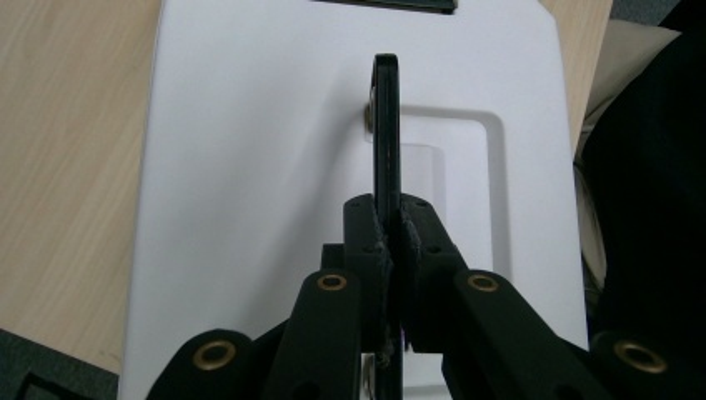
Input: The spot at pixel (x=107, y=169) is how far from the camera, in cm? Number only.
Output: 30.3
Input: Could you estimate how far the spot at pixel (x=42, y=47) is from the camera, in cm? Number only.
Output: 32.4
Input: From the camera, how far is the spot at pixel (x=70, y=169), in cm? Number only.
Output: 30.2
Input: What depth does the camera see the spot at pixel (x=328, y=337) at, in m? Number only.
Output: 0.058
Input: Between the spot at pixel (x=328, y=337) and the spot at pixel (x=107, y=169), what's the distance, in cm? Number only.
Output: 32.1
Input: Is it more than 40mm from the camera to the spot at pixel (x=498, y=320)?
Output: yep
